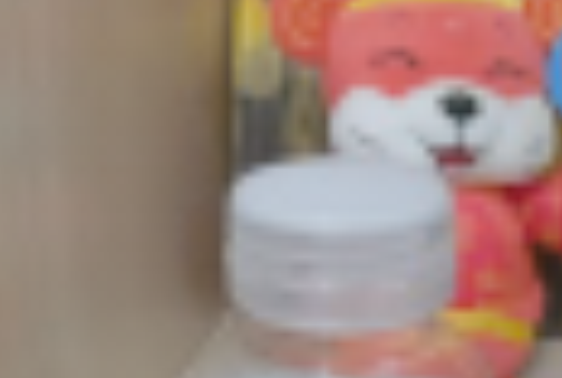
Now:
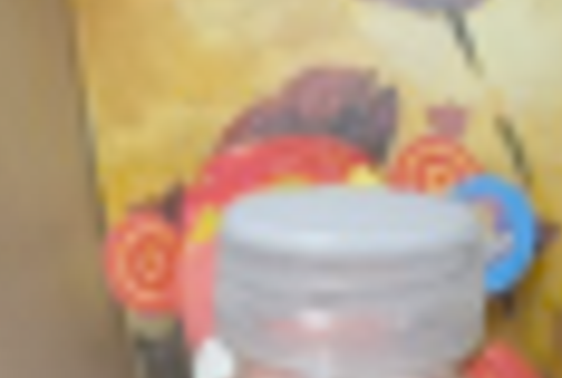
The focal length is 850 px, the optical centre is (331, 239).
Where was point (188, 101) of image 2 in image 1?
out of view
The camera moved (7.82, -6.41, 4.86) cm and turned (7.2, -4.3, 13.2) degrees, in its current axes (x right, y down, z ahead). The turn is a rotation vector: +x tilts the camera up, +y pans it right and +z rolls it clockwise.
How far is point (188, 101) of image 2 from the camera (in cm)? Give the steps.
In image 1: out of view, so can't triangulate
Depth by eye: about 44.1 cm
